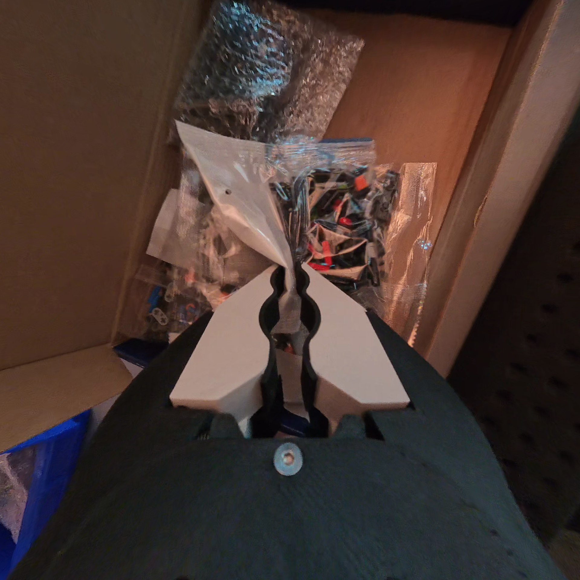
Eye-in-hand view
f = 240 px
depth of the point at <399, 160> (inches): 7.7
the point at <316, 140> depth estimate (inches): 7.4
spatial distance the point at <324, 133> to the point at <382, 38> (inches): 3.3
